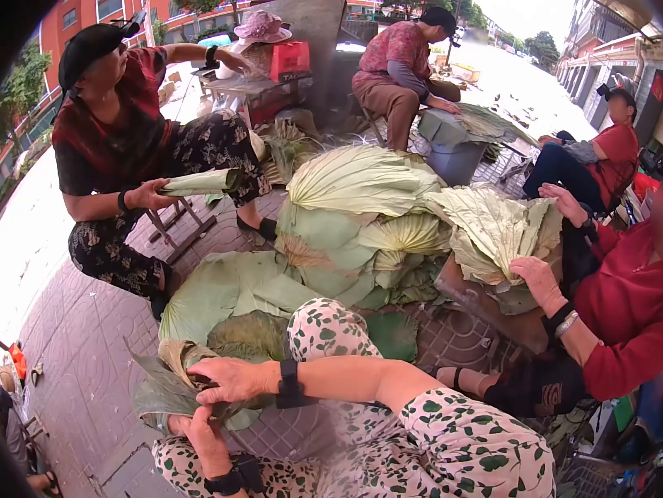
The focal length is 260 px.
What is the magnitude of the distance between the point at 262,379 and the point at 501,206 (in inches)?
29.62

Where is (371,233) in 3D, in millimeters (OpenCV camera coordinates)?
(110, -43, 709)

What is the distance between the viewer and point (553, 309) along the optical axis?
0.354 meters

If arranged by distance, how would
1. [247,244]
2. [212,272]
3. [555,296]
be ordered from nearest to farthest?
1. [555,296]
2. [212,272]
3. [247,244]

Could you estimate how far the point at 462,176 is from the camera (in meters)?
1.210

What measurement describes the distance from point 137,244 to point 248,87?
99.1 centimetres

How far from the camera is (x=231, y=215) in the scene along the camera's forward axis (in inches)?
43.99

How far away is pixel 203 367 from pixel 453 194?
750 millimetres

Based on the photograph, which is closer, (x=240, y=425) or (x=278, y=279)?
(x=240, y=425)

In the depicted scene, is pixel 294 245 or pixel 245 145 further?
pixel 294 245

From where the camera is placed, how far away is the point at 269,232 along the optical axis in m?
1.004

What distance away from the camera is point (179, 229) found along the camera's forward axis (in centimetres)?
107.5

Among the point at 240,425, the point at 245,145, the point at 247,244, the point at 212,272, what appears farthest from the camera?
the point at 247,244

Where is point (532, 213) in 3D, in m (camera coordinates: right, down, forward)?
(0.584, -0.113, 0.572)

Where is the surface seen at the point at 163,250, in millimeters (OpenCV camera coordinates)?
(-784, -2, 1005)

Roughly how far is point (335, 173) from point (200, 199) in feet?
2.571

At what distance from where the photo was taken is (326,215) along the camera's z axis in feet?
2.463

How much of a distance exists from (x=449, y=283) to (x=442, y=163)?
87.7cm

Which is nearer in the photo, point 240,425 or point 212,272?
point 240,425

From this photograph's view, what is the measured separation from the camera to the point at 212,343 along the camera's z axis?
645mm

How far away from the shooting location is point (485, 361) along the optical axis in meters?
0.702

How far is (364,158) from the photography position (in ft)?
2.728

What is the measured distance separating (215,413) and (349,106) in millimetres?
1645
